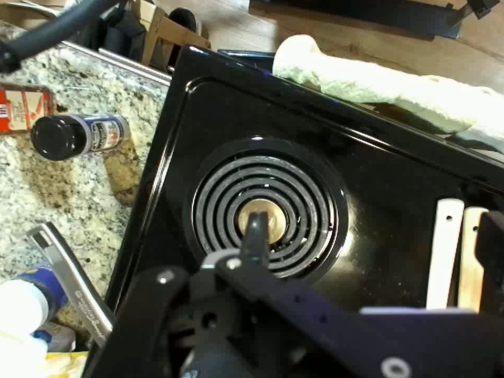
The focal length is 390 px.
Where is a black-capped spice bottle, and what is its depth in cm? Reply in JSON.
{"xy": [68, 135], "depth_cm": 37.0}
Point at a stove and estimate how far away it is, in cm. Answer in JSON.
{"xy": [264, 146], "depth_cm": 41.5}
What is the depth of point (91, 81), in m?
0.468
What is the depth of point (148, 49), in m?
0.865
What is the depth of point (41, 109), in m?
0.453
